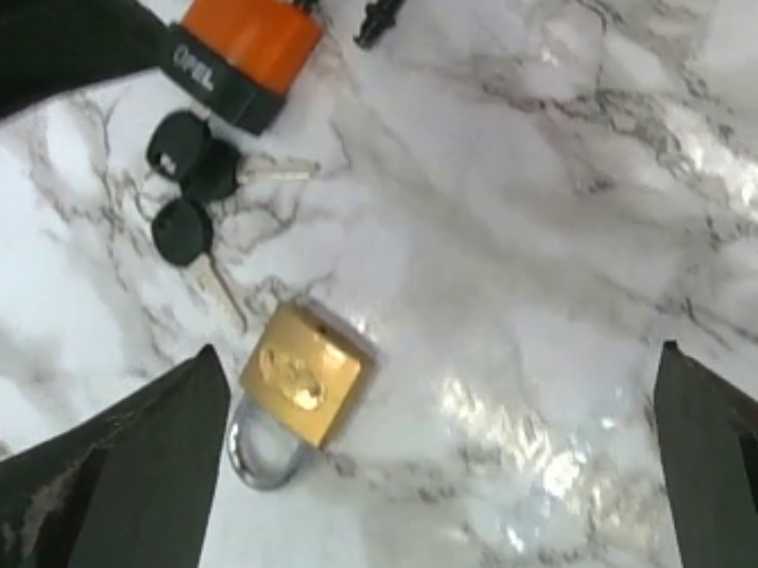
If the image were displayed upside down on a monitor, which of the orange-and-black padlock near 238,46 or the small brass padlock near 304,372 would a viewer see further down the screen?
the orange-and-black padlock
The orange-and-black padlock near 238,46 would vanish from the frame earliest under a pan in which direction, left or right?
right
